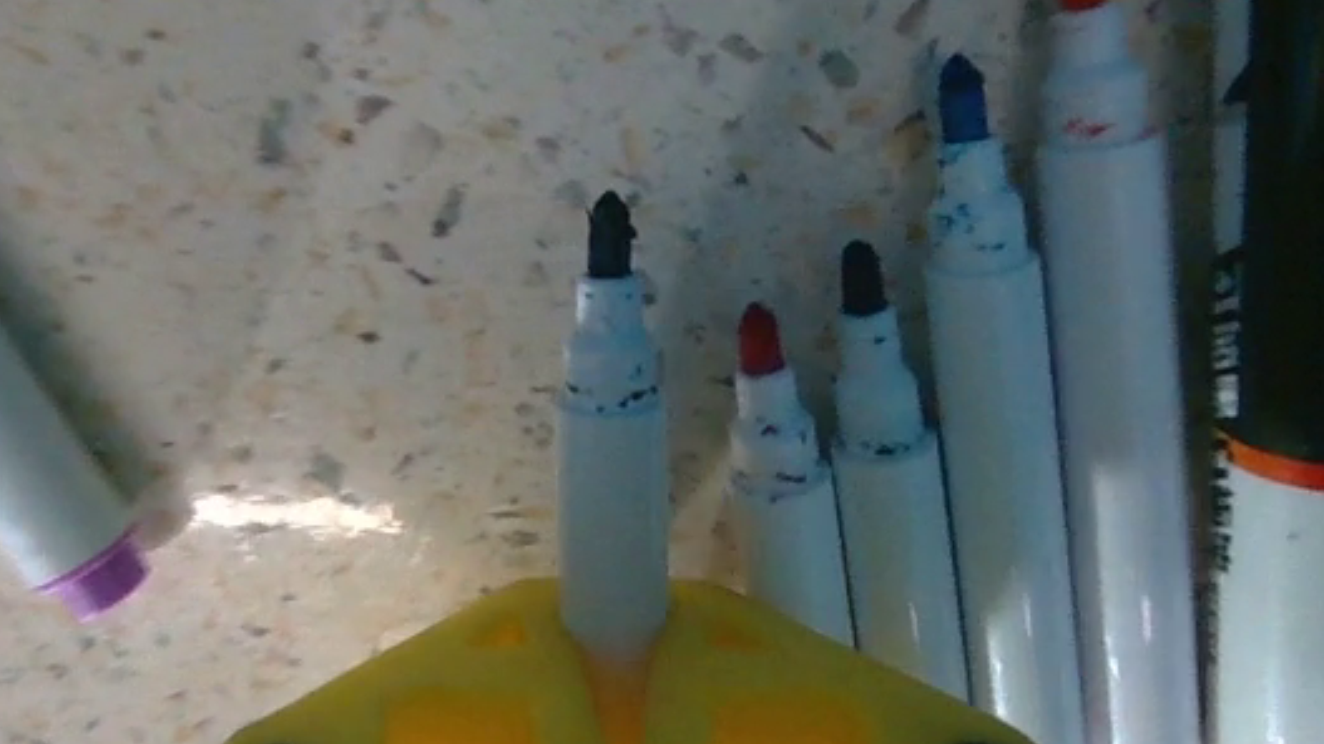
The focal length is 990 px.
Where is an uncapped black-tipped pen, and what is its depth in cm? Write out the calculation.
Pixel: (611, 415)
Endpoints: (614, 194), (614, 659)
Size in the image = 659 - 194 = 465 px
True size ≈ 3.6 cm
Depth = focal length · true size / size in the image = 990 · 3.6 / 465 = 7.7 cm
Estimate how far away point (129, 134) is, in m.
0.08
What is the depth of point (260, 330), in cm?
8.9
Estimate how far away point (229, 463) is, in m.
0.09
